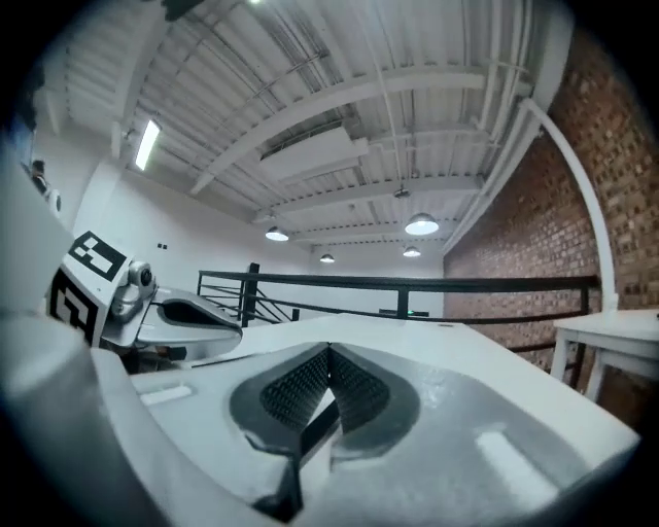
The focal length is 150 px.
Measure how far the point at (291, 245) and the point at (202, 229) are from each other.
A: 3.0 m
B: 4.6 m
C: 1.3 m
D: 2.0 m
A
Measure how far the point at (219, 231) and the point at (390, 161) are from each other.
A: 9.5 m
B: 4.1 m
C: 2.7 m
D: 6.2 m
B
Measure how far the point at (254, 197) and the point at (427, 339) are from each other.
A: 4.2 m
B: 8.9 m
A
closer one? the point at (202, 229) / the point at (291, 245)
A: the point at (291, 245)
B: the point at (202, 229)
B
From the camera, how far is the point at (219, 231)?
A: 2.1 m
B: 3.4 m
B
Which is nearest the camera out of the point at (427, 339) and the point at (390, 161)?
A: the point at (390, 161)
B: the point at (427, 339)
B
